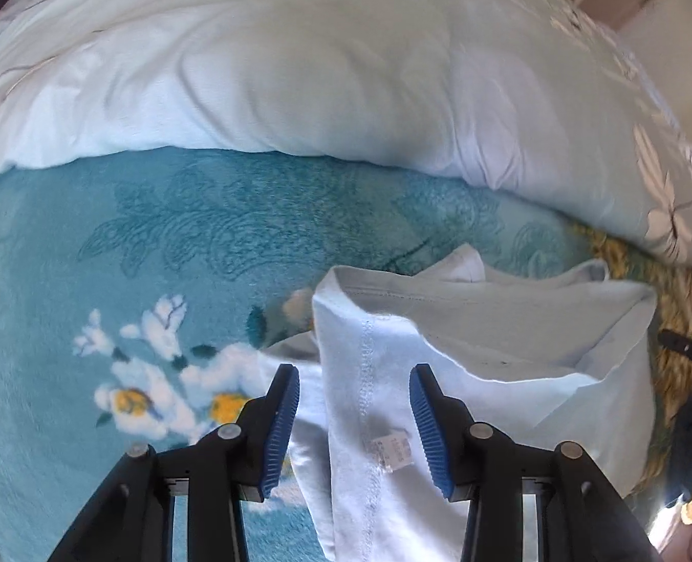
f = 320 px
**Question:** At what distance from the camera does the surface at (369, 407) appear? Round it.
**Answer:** about 14 centimeters

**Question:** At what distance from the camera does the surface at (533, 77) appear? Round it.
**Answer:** about 19 centimeters

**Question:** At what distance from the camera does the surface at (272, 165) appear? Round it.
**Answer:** about 19 centimeters

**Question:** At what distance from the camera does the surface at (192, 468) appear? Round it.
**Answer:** about 6 centimeters

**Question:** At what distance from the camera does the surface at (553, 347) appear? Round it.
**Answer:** about 18 centimeters

